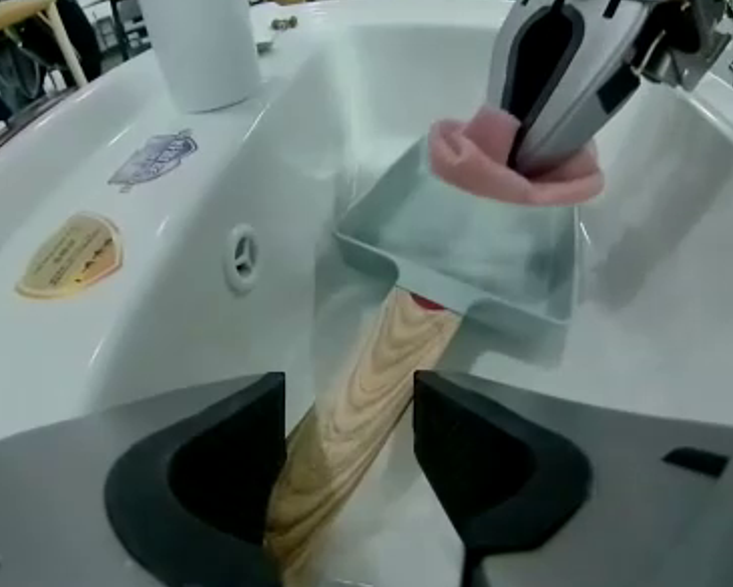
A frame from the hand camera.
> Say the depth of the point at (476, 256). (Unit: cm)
It's about 23.7 cm away.
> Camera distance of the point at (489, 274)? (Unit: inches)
About 8.9 in.
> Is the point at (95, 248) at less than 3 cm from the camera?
No
